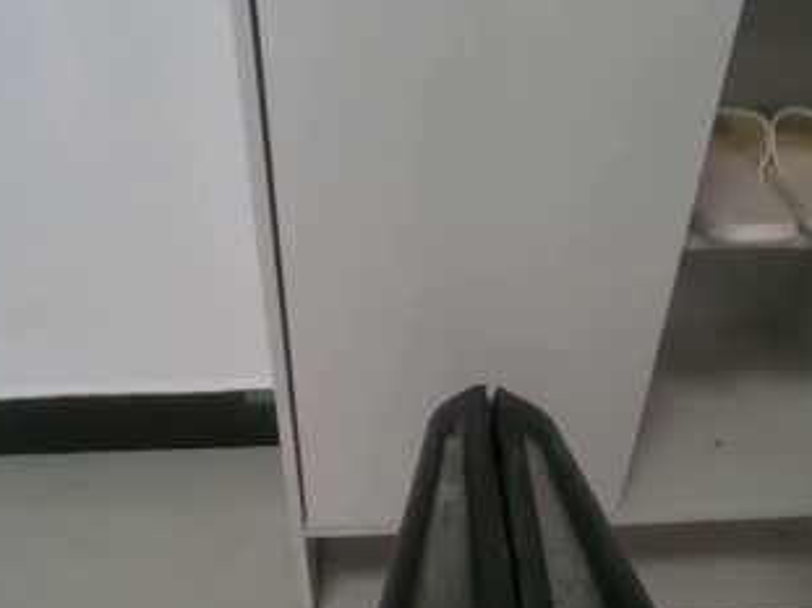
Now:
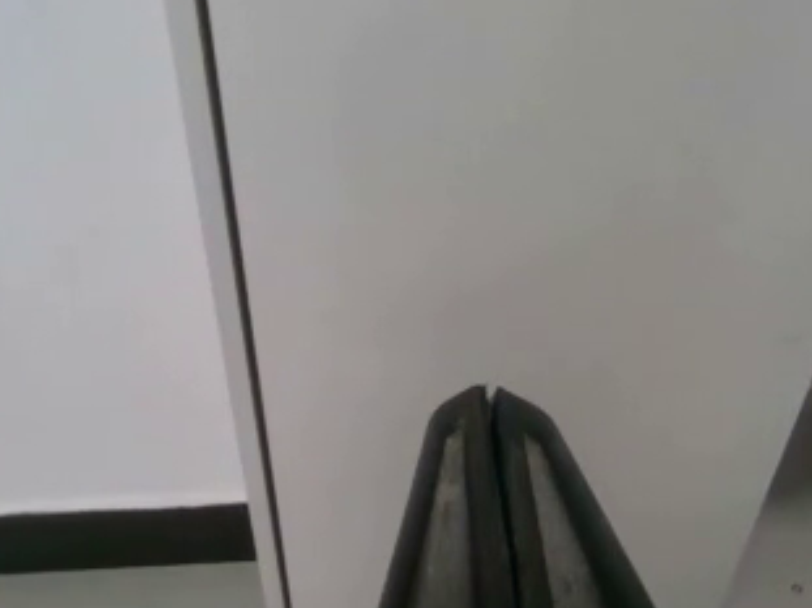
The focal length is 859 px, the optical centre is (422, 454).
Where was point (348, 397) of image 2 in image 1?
[353, 208]
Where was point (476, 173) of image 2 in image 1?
[442, 32]
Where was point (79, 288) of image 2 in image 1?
[127, 187]
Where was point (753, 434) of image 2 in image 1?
[652, 255]
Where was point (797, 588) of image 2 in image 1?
[718, 441]
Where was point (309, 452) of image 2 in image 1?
[324, 253]
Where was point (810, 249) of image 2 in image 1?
[680, 99]
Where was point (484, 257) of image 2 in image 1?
[449, 96]
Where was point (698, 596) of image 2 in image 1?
[621, 404]
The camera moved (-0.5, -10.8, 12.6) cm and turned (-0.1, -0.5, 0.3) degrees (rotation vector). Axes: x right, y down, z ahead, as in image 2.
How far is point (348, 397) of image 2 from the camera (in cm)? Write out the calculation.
In image 1: (353, 208)
Lens distortion: small
Corrected for the turn = (353, 208) rotated by (0.1, 0.5, -0.3) degrees = (359, 207)
Shift in y = 207 − 397 = -190 px
Pixels from centre = 207 − 454 = -247 px
Depth = (focal length × move down − pixels from centre × move ahead) / shift = (859 × (-10.8) − (-247) × 12.6) / (-190) = (-9277.2 − (-3112.2)) / (-190) = -6165 / (-190) = 32.4 cm
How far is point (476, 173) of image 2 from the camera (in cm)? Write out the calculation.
In image 1: (442, 32)
Lens distortion: small
Corrected for the turn = (442, 32) rotated by (0.1, 0.5, -0.3) degrees = (447, 30)
Shift in y = 30 − 173 = -143 px
Pixels from centre = 30 − 454 = -424 px
Depth = (focal length × move down − pixels from centre × move ahead) / shift = (859 × (-10.8) − (-424) × 12.6) / (-143) = (-9277.2 − (-5342.4)) / (-143) = -3934.8 / (-143) = 27.5 cm
